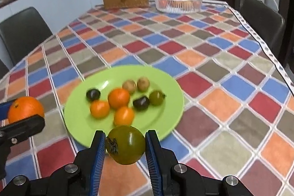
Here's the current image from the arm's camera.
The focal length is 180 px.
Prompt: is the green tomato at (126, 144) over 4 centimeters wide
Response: nope

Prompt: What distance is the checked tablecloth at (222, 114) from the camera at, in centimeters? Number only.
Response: 27.6

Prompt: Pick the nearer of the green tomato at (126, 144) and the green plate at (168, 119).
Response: green tomato

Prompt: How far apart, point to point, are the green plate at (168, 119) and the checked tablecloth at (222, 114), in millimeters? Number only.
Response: 106

